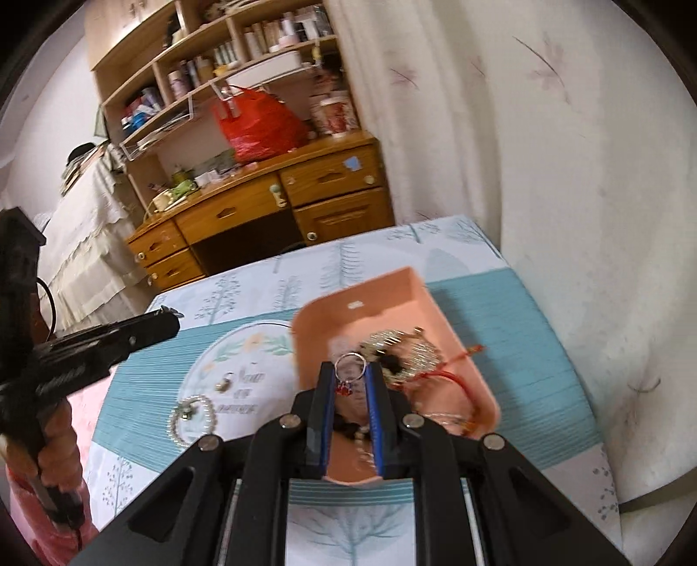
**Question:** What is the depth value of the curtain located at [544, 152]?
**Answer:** approximately 14.6 centimeters

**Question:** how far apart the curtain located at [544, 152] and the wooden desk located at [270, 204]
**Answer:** approximately 90.1 centimeters

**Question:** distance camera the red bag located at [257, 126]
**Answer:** approximately 79.8 centimeters

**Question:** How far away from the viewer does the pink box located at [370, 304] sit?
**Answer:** approximately 27.9 centimeters

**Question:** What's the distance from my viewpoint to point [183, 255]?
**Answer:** approximately 100.0 centimeters

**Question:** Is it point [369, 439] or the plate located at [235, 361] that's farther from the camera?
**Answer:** the plate located at [235, 361]

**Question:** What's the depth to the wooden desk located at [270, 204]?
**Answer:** approximately 89.7 centimeters

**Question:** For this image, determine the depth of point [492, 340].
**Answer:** approximately 22.8 centimeters

